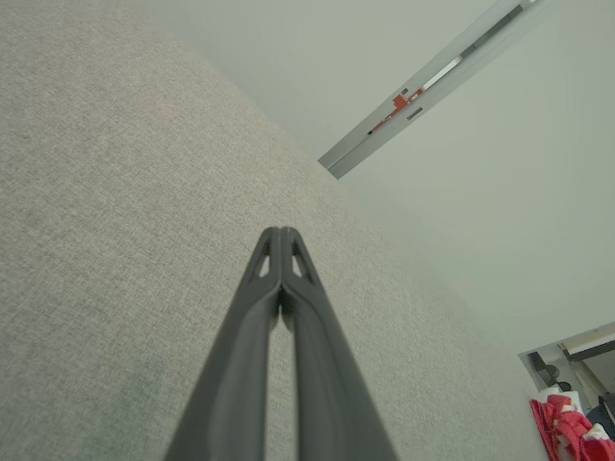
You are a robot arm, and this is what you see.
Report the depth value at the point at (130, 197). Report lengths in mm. 183 mm.
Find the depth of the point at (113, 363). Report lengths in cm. Roughly 13.6 cm from the viewpoint.
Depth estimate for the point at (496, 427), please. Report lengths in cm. About 38.0 cm.
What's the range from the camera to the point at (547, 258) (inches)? It's 36.3 in away.
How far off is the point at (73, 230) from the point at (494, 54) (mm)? 760 mm
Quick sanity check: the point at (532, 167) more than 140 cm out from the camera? No.
